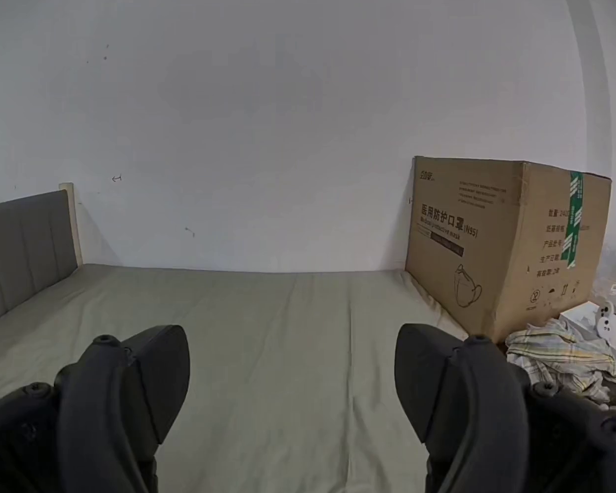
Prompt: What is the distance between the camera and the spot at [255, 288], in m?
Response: Roughly 0.995 metres.

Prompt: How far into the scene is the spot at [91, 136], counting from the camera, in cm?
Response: Roughly 90.3 centimetres.

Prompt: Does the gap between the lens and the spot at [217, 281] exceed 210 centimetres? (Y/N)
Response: N.

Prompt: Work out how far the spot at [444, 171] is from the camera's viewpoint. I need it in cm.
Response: Roughly 88.6 centimetres.

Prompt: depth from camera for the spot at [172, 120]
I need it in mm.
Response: Roughly 934 millimetres.

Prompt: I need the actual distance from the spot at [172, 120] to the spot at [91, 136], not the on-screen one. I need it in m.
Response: Roughly 0.408 metres.

